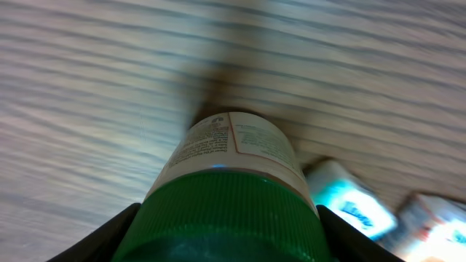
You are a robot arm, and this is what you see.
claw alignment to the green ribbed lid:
0.1 inches to the left, 1.0 inches up
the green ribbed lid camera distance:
2.4 inches
